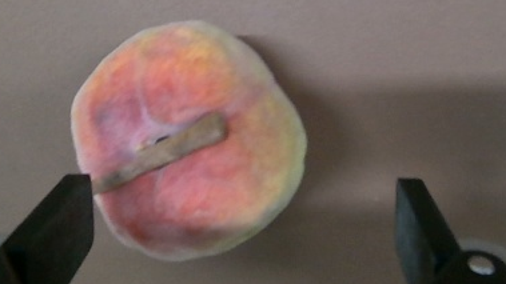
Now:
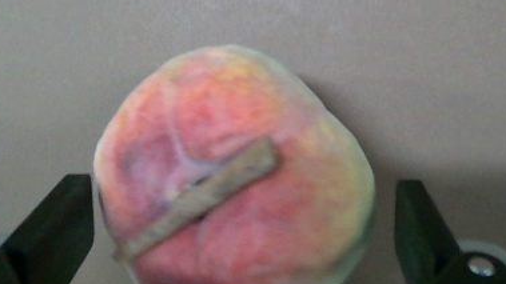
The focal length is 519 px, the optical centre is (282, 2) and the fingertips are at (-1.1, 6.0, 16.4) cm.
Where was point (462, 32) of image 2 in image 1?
out of view
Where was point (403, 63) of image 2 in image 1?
[313, 13]
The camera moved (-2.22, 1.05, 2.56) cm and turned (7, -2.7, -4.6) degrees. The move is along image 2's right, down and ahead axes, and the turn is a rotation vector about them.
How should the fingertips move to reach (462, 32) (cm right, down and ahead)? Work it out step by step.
In image 1: out of view, so can't triangulate
Estimated depth: about 18.3 cm
Right of the camera = (x - centre x) * depth / focal length = (462 - 282) * 18.3 / 519 = 6.3 cm
Down from the camera = (y - centre y) * depth / focal length = (32 - 2) * 18.3 / 519 = 1.1 cm
From the fingertips = (right, down, depth) - fingertips = (6.3, 1.1, 18.3) - (-1.1, 6.0, 16.4) = (7.4, -4.9, 1.9) cm
Would the fingertips close on that exact spot? no
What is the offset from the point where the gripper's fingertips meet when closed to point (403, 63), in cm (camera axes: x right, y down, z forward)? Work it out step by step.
In image 1: (313, 13)
Lens distortion: small
With the camera's turn undone = (313, 13) rotated by (-7, 2.7, 4.6) degrees = (335, 81)
Parallax in x = 335 - 403 = -68 px
Pixels from centre = 335 - 282 = 53 px
Depth = (focal length * move right - pixels from centre * move ahead) / parallax = (519 * (-2.22) - 53 * 2.56) / (-68) = (-1152.18 - 135.68) / (-68) = -1287.86 / (-68) = 18.9 cm
Right of the camera = (x - centre x) * depth / focal length = (403 - 282) * 18.9 / 519 = 4.4 cm
Down from the camera = (y - centre y) * depth / focal length = (63 - 2) * 18.9 / 519 = 2.2 cm
From the fingertips = (right, down, depth) - fingertips = (4.4, 2.2, 18.9) - (-1.1, 6.0, 16.4) = (5.5, -3.8, 2.5) cm
Would the fingertips close on that exact spot? no
